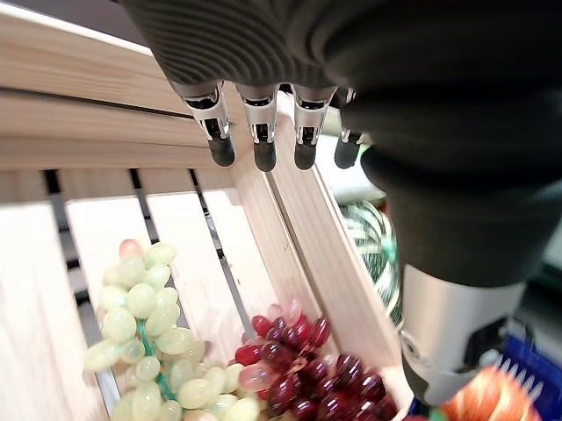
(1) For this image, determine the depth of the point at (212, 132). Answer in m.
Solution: 0.144 m
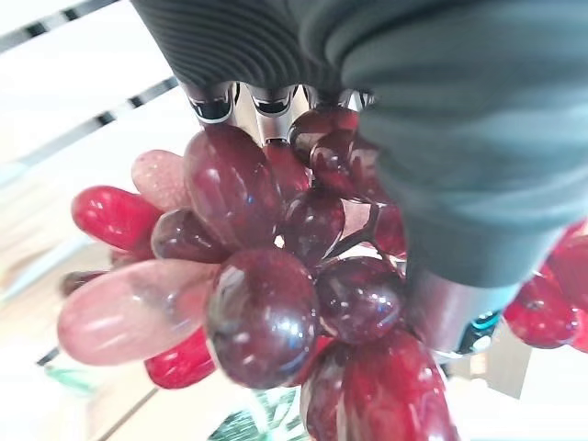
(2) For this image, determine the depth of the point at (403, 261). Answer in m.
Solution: 0.092 m
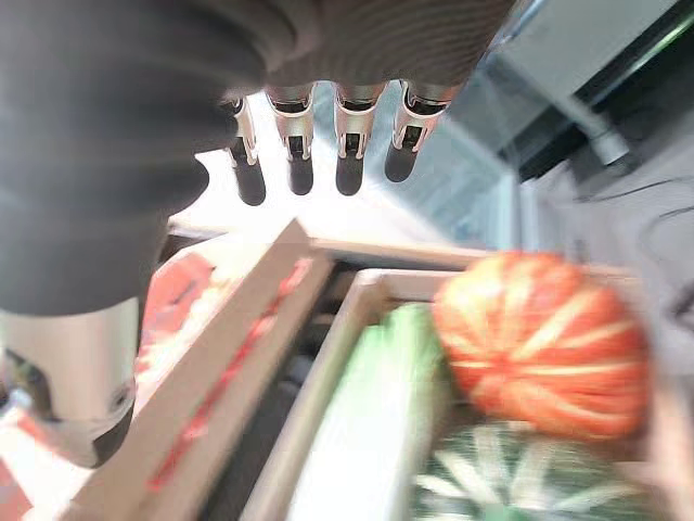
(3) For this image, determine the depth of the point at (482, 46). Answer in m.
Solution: 0.091 m
